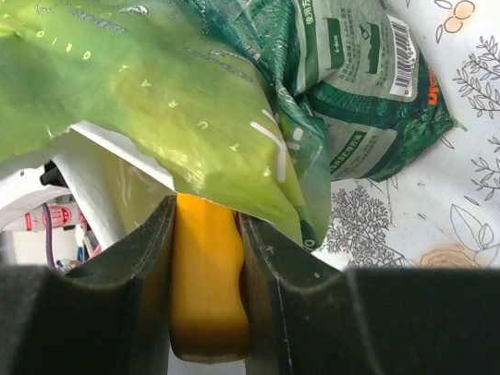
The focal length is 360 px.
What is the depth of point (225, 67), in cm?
15.0
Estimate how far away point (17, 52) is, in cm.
14.7
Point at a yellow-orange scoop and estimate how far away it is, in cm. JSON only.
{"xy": [209, 329], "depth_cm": 9.0}
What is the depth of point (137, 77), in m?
0.135
